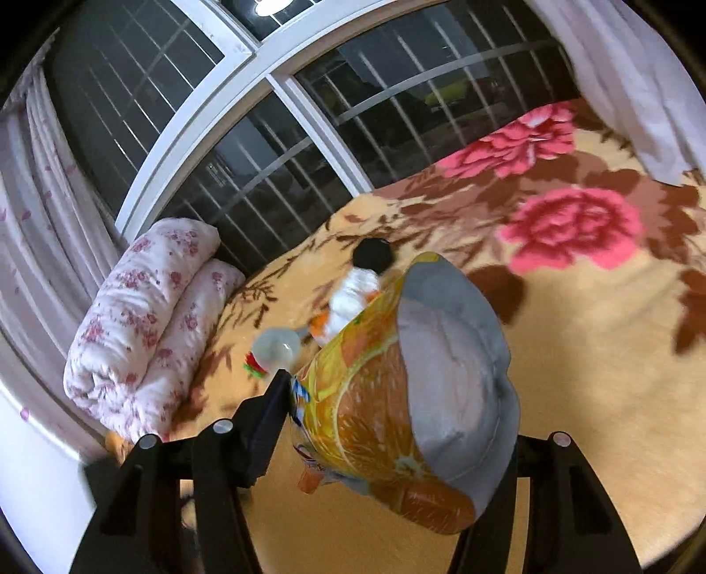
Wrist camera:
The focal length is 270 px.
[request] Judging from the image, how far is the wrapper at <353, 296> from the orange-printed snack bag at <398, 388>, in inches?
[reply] 8.4 in
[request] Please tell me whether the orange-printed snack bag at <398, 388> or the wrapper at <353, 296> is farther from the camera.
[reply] the wrapper
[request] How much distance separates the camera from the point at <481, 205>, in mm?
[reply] 373 mm
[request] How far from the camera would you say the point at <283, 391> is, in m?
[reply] 0.101 m
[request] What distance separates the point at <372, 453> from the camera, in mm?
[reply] 61 mm
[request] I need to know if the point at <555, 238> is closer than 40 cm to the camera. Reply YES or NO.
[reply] YES
